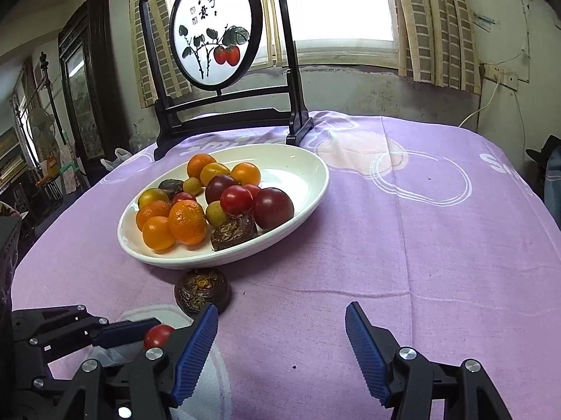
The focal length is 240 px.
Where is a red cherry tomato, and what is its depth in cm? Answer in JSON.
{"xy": [236, 200], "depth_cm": 21.1}
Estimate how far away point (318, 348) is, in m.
0.148
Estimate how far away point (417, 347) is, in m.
0.134
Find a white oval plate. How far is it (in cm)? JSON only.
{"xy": [295, 170], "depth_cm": 30.2}
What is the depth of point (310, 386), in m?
0.129
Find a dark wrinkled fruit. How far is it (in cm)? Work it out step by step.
Location: (238, 230)
Edges: (211, 240), (255, 223)
Size in the image = √((255 - 211)² + (240 - 223)²) = 47 px
Physical size ≈ 4.0 cm
Distance from the camera = focal length · physical size / size in the image = 240 · 4.0 / 47 = 20.4 cm
